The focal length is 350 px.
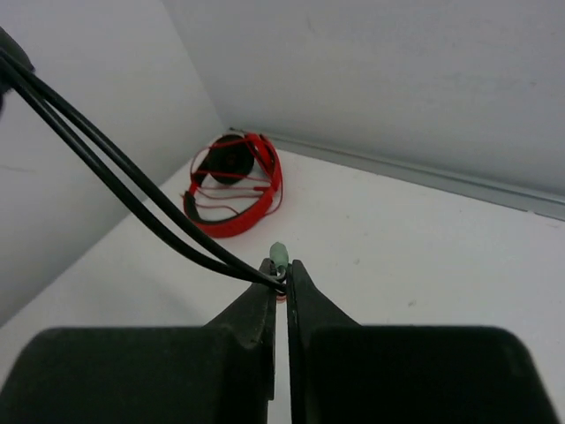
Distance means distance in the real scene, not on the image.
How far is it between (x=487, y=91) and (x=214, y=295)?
0.453 m

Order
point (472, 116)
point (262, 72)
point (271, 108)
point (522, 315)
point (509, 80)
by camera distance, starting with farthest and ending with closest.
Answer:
point (271, 108), point (262, 72), point (472, 116), point (509, 80), point (522, 315)

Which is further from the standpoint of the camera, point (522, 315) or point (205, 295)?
point (205, 295)

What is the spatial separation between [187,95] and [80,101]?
0.777 ft

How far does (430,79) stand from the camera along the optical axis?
47.7 cm

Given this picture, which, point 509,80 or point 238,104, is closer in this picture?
point 509,80

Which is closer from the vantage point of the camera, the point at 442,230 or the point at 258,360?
the point at 258,360

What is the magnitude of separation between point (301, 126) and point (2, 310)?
0.691m

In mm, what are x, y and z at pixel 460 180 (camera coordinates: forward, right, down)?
(521, 262, -51)

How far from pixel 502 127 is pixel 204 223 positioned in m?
0.447

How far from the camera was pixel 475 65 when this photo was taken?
1.399ft

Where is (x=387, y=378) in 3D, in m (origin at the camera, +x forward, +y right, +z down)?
(0.031, 0.009, 0.015)

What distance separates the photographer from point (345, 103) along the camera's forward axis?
0.601 meters

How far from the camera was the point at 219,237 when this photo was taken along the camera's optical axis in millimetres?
562

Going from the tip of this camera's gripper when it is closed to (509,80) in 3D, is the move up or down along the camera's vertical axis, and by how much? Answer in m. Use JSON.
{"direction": "up", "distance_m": 0.184}

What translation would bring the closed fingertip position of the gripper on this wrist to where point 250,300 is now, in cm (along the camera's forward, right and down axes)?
(-5.1, -0.8, 0.1)

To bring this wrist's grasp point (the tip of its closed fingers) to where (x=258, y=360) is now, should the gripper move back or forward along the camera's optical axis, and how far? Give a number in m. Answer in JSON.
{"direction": "back", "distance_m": 0.103}

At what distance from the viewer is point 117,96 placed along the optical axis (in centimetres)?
71.3

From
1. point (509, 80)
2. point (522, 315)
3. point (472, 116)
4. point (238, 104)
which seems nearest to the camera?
point (522, 315)

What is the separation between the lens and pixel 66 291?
0.597 metres

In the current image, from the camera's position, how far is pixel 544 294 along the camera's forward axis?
1.187ft

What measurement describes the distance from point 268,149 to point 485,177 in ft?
1.126

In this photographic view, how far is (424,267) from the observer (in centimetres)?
42.5

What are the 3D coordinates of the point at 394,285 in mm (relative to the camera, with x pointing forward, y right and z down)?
(420, 130, 86)

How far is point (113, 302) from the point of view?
0.544 metres

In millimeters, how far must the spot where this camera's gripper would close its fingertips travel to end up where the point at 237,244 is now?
408

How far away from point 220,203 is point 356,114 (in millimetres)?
287
